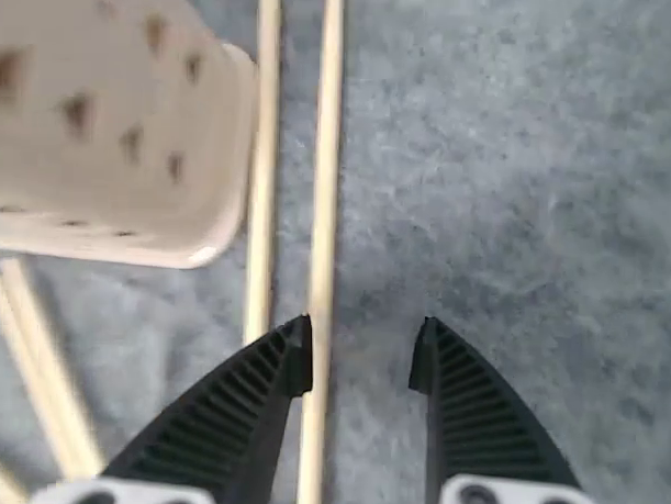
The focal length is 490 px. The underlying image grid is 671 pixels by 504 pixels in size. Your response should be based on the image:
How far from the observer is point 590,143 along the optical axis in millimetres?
124

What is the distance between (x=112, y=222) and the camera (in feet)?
0.363

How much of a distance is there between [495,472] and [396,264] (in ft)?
0.206

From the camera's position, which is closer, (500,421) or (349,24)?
(500,421)

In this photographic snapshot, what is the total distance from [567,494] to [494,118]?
0.304 ft

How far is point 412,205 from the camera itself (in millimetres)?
134

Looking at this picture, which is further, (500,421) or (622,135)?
(622,135)

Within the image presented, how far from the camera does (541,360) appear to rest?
0.392 feet

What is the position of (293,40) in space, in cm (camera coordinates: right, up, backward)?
(-1.3, 6.6, -15.5)

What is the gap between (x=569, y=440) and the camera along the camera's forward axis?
11.5cm

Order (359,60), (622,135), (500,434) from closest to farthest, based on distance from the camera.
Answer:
(500,434)
(622,135)
(359,60)

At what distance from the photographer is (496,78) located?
0.438ft

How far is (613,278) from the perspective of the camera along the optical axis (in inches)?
4.62

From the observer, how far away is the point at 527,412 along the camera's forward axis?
0.092m

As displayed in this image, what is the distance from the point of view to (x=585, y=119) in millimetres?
125

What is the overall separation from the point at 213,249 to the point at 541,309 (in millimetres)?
92

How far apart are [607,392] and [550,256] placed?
0.112ft

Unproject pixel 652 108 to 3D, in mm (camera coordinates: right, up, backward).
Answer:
(78, 35, -121)

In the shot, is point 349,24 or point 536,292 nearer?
point 536,292

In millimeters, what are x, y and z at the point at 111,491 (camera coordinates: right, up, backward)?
(-33, -35, -74)

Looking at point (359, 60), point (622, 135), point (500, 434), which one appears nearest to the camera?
point (500, 434)

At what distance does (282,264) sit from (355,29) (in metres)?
0.074

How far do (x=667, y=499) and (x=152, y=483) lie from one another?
0.355ft
